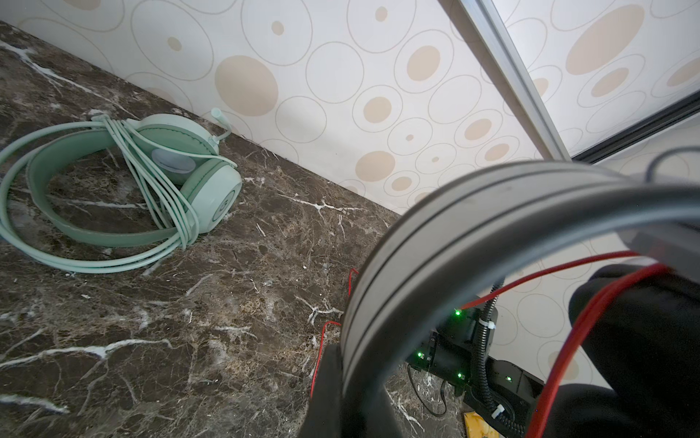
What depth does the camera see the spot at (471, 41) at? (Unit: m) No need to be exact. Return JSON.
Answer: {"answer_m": 0.41}
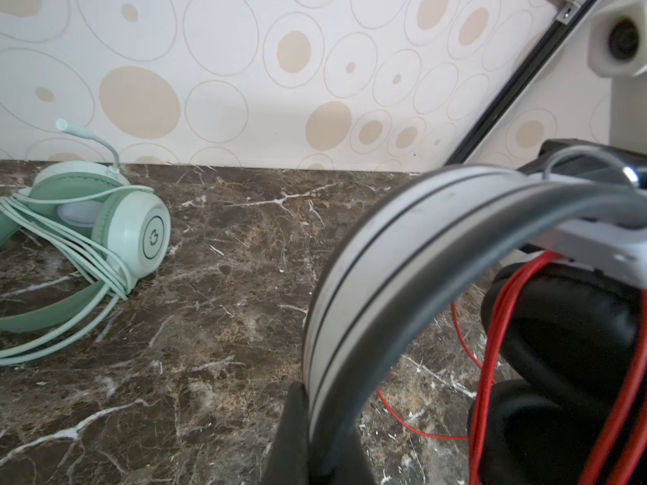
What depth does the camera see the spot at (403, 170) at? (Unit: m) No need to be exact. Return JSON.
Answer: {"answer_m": 0.77}
